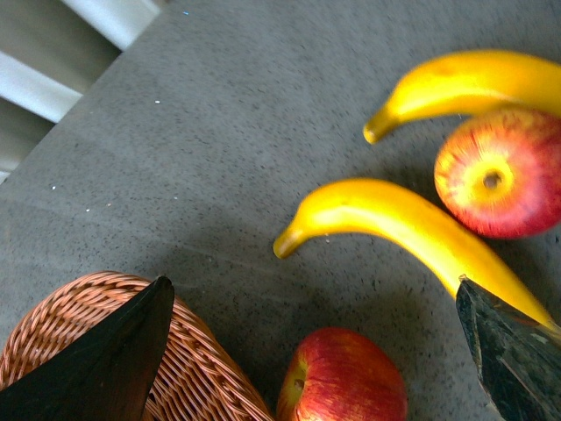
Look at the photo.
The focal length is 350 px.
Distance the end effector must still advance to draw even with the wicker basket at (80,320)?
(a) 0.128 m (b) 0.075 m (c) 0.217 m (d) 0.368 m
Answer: a
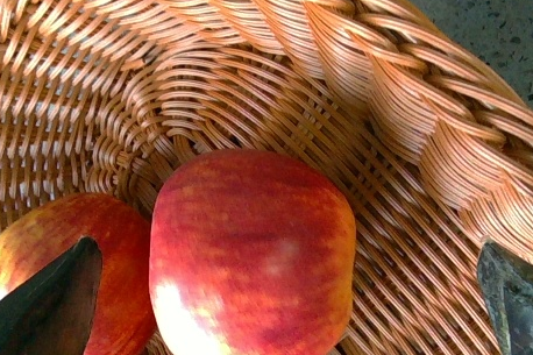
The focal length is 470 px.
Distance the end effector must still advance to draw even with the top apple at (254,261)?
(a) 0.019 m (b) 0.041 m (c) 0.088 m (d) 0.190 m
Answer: a
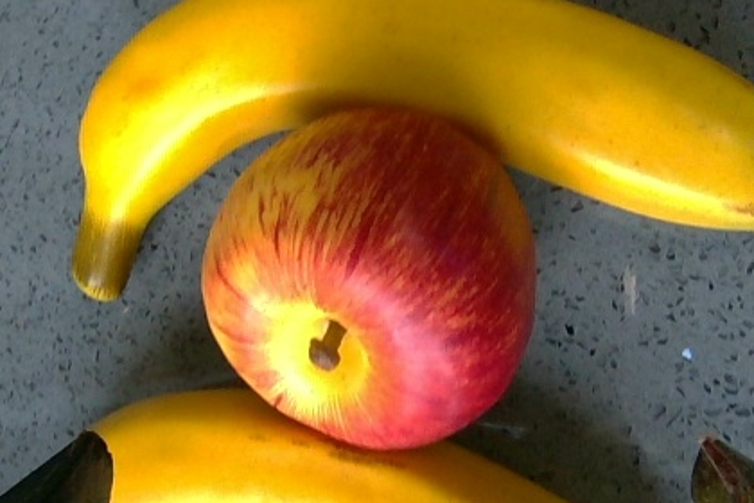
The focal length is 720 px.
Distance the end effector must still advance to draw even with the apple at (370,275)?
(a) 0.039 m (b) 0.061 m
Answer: a
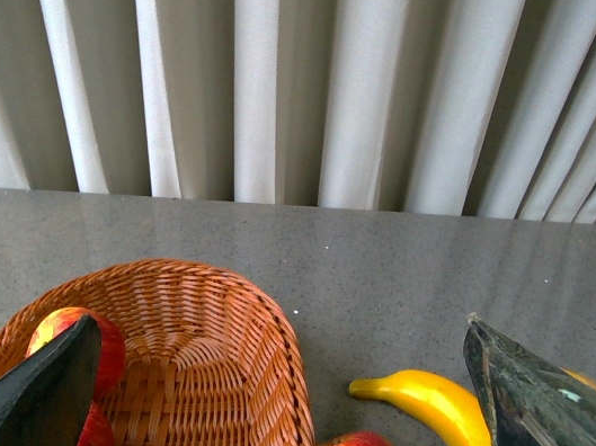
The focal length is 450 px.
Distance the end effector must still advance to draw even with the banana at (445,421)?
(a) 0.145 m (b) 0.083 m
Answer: a
